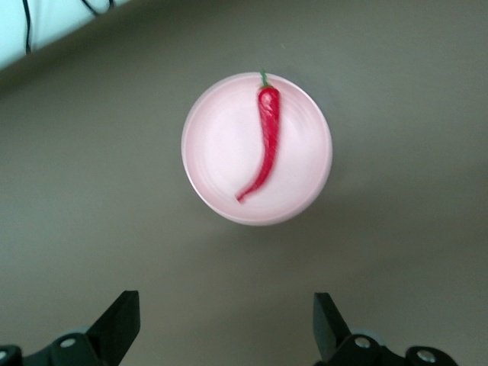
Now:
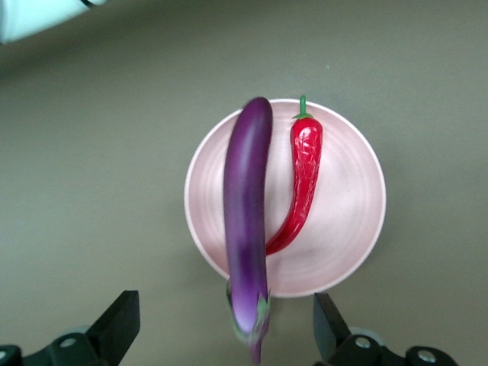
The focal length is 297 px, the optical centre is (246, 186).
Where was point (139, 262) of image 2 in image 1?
[152, 210]
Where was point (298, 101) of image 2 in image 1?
[260, 74]
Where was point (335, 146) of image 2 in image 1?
[293, 107]
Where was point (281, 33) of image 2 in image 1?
[245, 23]
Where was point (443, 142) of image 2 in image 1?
[373, 97]
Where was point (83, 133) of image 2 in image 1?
[100, 114]
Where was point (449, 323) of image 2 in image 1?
[388, 235]
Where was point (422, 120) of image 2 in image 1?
[356, 82]
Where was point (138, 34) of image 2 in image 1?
[135, 32]
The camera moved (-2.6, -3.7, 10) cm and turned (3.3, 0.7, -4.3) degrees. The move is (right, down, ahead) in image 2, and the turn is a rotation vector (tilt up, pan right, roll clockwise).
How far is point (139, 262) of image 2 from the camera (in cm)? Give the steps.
Same point in image 1: (152, 210)
Lens distortion: small
Corrected for the turn = (152, 210) rotated by (-3.3, -0.7, 4.3) degrees = (145, 220)
Parallax in y = 220 - 262 = -42 px
Pixels from centre = 220 - 186 = 34 px
Depth = (focal length * move down - pixels from centre * move ahead) / parallax = (297 * (-3.7) - 34 * 10) / (-42) = (-1098.9 - 340) / (-42) = -1438.9 / (-42) = 34.3 cm
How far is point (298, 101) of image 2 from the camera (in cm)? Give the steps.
Same point in image 1: (260, 74)
Lens distortion: small
Corrected for the turn = (260, 74) rotated by (-3.3, -0.7, 4.3) degrees = (264, 94)
Parallax in x = 264 - 298 = -34 px
Pixels from centre = 264 - 246 = 18 px
Depth = (focal length * move right - pixels from centre * move ahead) / parallax = (297 * (-2.6) - 18 * 10) / (-34) = (-772.2 - 180) / (-34) = -952.2 / (-34) = 28.0 cm
